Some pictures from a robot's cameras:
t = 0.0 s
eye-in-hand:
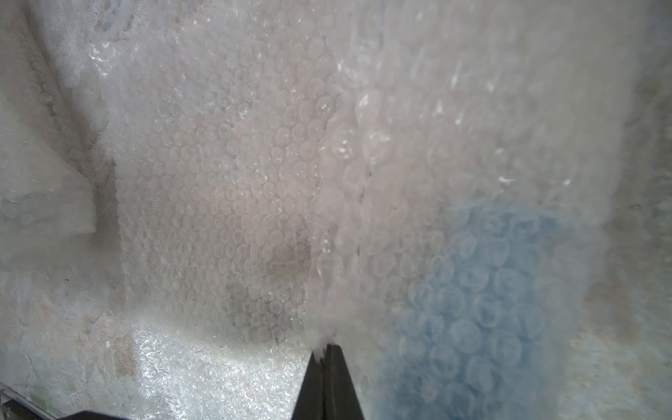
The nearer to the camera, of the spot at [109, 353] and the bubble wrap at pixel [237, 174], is the bubble wrap at pixel [237, 174].
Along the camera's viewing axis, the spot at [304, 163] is 5.6 inches out.
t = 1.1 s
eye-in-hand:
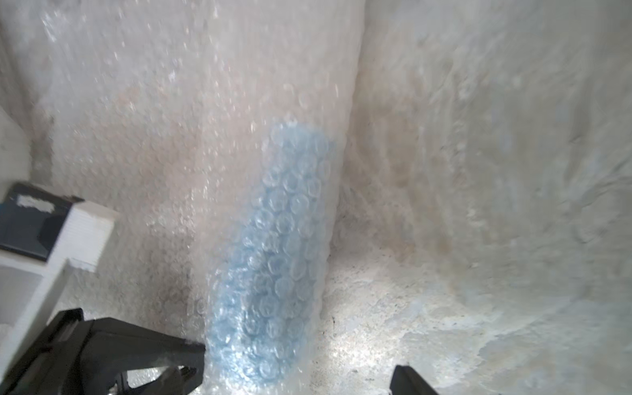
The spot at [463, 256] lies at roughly 6.4 inches from the camera.
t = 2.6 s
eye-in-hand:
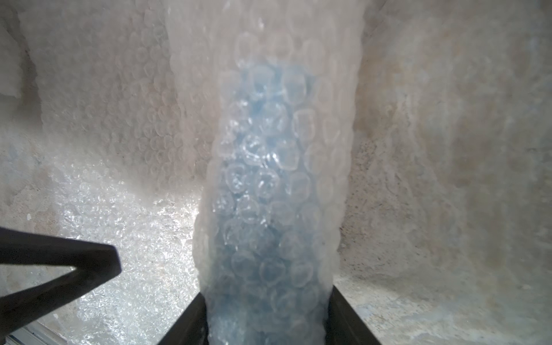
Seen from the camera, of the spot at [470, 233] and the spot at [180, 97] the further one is the spot at [180, 97].
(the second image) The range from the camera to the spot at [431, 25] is 6.7 inches.
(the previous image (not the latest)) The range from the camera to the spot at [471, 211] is 6.4 inches.
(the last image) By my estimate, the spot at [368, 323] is 4.8 inches from the camera.
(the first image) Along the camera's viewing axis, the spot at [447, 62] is 4.3 inches out.
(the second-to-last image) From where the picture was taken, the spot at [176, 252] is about 8.0 inches away.
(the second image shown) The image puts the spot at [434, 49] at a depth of 6.6 inches.
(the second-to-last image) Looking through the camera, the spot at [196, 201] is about 7.9 inches away.
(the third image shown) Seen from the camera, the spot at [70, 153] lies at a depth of 7.0 inches.
